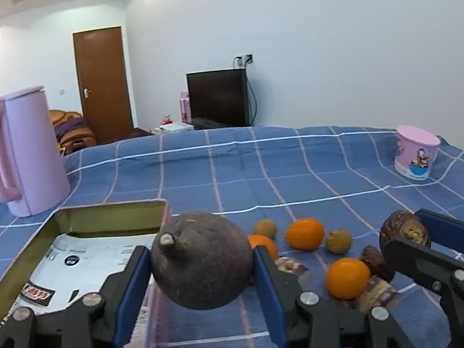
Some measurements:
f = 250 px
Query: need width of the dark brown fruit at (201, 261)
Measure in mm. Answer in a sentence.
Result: The breadth of the dark brown fruit at (201, 261) is about 44 mm.
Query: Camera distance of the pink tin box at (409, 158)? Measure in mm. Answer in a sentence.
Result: From where the picture was taken, the pink tin box at (409, 158) is about 344 mm away.
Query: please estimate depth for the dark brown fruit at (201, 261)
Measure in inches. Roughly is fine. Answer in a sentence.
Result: The range from the camera to the dark brown fruit at (201, 261) is 4 in.
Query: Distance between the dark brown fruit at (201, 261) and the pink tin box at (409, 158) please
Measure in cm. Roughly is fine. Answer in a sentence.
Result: distance from the dark brown fruit at (201, 261) to the pink tin box at (409, 158) is roughly 47 cm
